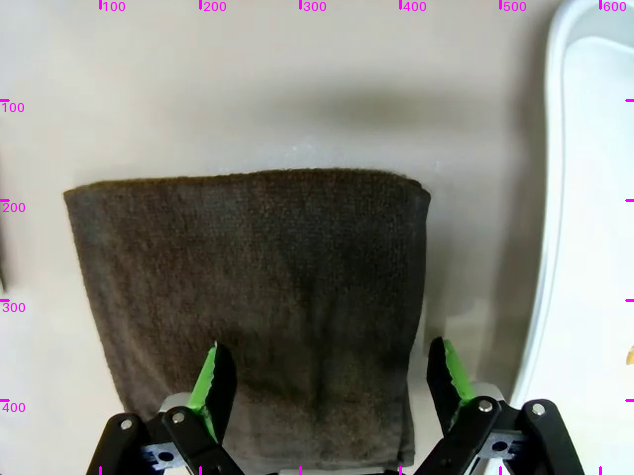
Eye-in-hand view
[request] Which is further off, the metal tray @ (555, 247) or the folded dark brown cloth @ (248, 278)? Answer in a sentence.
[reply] Looking at the metal tray @ (555, 247) and the folded dark brown cloth @ (248, 278), the one further back is the folded dark brown cloth.
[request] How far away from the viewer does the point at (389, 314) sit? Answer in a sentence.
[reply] The camera depth at the point at (389, 314) is 143mm.
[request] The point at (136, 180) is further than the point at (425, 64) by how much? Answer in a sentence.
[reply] Seen from the camera, the point at (136, 180) lies further off than the point at (425, 64) by about 26mm.
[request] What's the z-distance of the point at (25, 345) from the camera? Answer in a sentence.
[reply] The point at (25, 345) appears at a camera distance of 194mm.
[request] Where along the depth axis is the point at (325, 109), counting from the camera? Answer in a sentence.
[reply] The camera sees the point at (325, 109) at a depth of 133mm.
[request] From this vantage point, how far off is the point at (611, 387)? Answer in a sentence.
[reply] From where the picture was taken, the point at (611, 387) is about 145mm away.
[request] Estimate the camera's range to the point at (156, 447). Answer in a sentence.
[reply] The point at (156, 447) has a depth from the camera of 84mm.
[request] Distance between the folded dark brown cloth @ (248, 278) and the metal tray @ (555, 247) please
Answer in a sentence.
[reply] The distance of the folded dark brown cloth @ (248, 278) from the metal tray @ (555, 247) is about 119mm.
